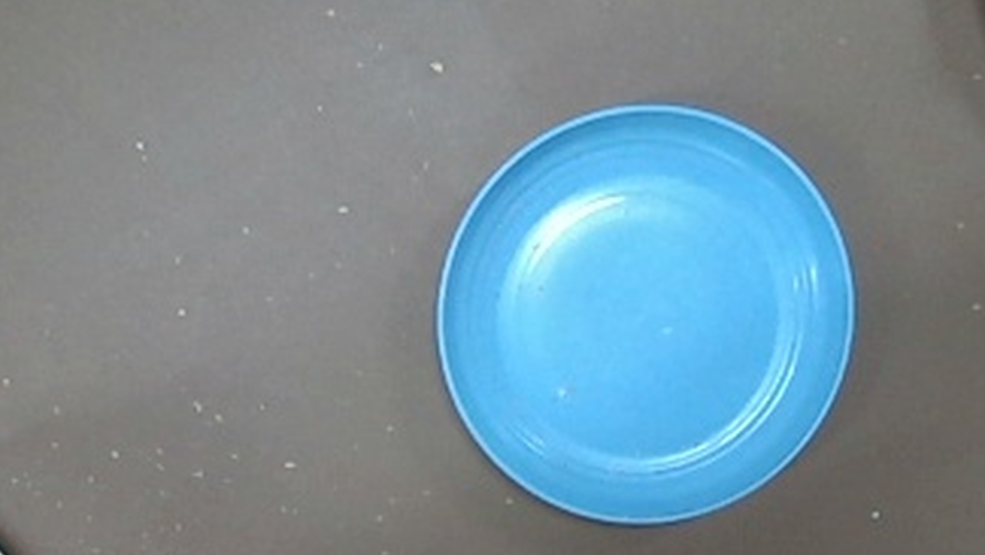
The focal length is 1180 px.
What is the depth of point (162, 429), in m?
0.589
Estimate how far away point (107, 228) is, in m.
0.573
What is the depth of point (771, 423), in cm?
57.4
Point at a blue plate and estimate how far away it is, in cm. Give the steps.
Pixel: (644, 289)
Opposite edges: (450, 379), (841, 248)
Apparent size = sqrt((841 - 450)^2 + (379 - 248)^2) = 412 px
True size: about 19.5 cm
Depth = focal length * true size / apparent size = 1180 * 19.5 / 412 = 55.8 cm
